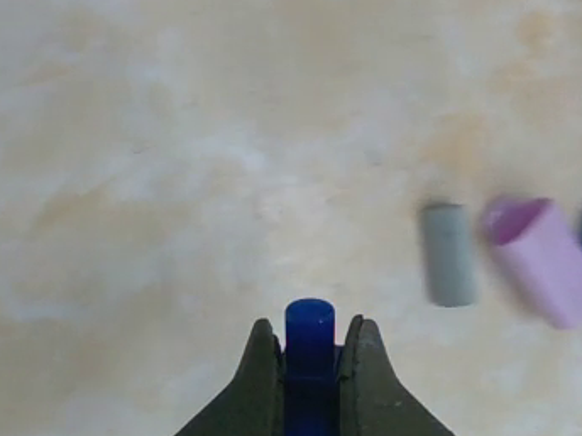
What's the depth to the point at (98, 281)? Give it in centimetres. roughly 18.7 cm
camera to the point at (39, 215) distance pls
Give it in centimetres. roughly 18.1 cm
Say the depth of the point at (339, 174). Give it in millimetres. roughly 212 mm
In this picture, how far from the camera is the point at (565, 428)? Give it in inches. roughly 9.9 in
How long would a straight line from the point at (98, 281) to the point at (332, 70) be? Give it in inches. roughly 3.4 in
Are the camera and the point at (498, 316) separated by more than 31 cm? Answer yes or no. no
